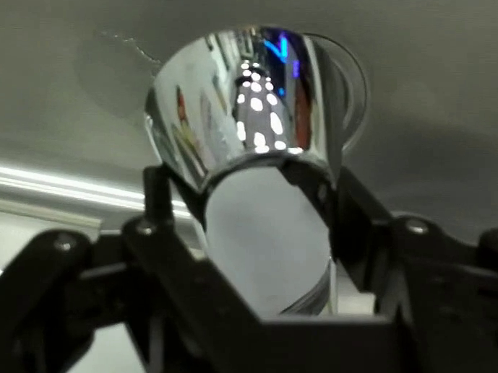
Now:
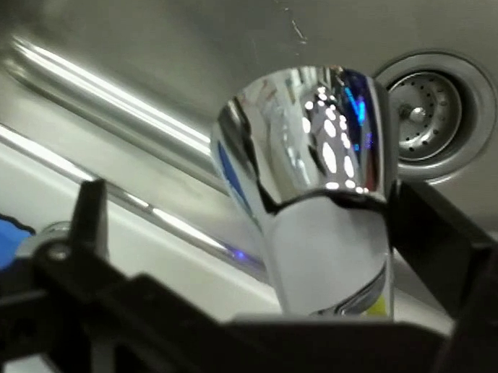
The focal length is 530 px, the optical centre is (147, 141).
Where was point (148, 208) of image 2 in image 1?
hidden
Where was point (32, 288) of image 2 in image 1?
on the gripper
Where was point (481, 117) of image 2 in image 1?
[353, 86]
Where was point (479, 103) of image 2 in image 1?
[345, 73]
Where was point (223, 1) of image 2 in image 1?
[70, 51]
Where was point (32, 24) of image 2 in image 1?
out of view
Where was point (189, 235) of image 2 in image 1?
hidden
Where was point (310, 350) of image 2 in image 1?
on the gripper
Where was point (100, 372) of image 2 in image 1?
on the gripper
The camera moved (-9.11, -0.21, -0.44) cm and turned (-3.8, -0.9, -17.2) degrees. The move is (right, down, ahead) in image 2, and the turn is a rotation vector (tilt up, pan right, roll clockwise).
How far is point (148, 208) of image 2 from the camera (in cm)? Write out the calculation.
Same point in image 1: hidden, so can't triangulate
Estimated depth ≈ 36.9 cm
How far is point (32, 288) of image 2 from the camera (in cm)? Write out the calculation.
Same point in image 1: it moves with the camera, so can't triangulate
Estimated depth ≈ 11.2 cm
